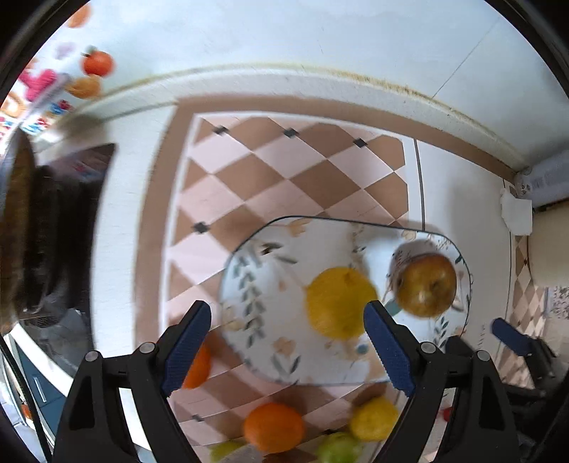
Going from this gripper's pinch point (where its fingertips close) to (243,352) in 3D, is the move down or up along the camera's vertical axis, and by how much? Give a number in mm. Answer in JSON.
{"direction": "down", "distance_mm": 67}

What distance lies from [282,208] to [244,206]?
0.04 meters

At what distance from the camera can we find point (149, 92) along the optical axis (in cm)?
20.5

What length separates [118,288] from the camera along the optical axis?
208mm

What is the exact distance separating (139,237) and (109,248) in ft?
0.18

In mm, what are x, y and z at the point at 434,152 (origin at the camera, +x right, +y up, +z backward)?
(207, 124, -233)

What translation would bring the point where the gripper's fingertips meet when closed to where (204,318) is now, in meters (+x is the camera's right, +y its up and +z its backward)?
(-0.042, -0.004, 0.029)

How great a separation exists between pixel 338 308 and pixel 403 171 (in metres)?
0.19

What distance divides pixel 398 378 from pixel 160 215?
0.26 metres

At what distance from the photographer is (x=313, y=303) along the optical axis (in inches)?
6.11

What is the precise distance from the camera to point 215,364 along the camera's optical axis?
0.20m

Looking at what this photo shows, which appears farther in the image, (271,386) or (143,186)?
(143,186)

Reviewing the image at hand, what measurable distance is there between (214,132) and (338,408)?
36.4 cm

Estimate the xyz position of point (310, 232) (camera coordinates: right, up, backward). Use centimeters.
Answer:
(2.3, 0.9, -20.0)

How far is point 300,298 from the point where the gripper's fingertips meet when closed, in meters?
0.08

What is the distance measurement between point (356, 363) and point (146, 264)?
0.829ft

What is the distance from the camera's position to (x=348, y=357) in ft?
0.64

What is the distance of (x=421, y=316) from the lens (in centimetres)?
16.0

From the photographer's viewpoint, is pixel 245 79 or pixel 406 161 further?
pixel 406 161

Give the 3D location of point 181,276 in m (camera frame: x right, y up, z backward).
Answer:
(-0.111, -0.037, -0.212)

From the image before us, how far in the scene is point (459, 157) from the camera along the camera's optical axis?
23.4 cm

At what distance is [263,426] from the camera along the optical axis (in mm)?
157

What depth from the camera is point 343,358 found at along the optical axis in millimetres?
195

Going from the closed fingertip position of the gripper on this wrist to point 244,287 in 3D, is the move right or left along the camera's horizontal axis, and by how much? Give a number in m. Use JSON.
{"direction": "left", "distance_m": 0.038}

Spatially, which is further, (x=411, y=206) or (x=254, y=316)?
(x=411, y=206)
